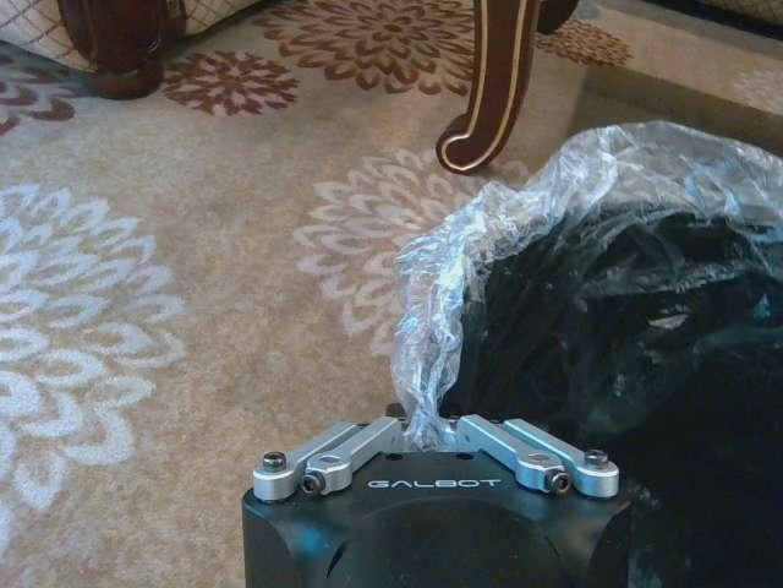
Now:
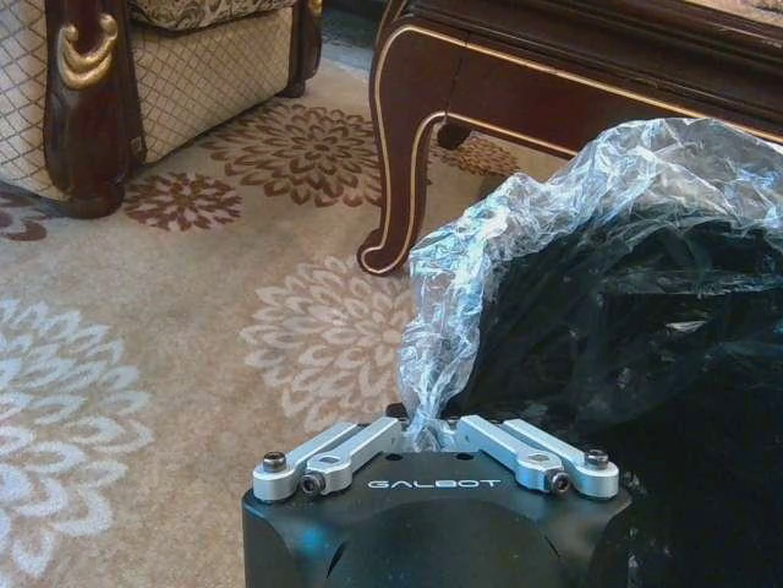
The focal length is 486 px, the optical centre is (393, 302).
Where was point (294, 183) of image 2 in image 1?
[360, 66]
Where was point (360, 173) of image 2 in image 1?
[438, 57]
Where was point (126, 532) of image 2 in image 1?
[150, 464]
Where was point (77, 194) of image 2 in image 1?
[106, 65]
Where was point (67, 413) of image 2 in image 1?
[87, 317]
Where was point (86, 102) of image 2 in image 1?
out of view
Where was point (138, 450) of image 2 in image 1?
[168, 365]
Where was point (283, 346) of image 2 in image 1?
[345, 250]
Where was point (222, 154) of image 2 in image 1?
[276, 33]
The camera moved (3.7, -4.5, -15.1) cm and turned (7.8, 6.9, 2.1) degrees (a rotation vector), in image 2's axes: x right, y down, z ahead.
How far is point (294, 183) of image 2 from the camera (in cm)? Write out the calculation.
Same point in image 1: (360, 66)
Lens distortion: small
Corrected for the turn = (360, 66) rotated by (-7.8, -6.9, -2.1) degrees = (297, 142)
Disparity in y = 142 - 183 = -41 px
Pixels from centre = 142 - 302 = -160 px
Depth = (focal length * move down - pixels from centre * move ahead) / disparity = (486 * (-4.5) - (-160) * (-15.1)) / (-41) = (-2187 - 2416) / (-41) = -4603 / (-41) = 112.3 cm
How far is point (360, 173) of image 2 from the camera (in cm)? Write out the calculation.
Same point in image 1: (438, 57)
Lens distortion: small
Corrected for the turn = (438, 57) rotated by (-7.8, -6.9, -2.1) degrees = (371, 135)
Disparity in y = 135 - 173 = -38 px
Pixels from centre = 135 - 302 = -167 px
Depth = (focal length * move down - pixels from centre * move ahead) / disparity = (486 * (-4.5) - (-167) * (-15.1)) / (-38) = (-2187 - 2521.7) / (-38) = -4708.7 / (-38) = 123.9 cm
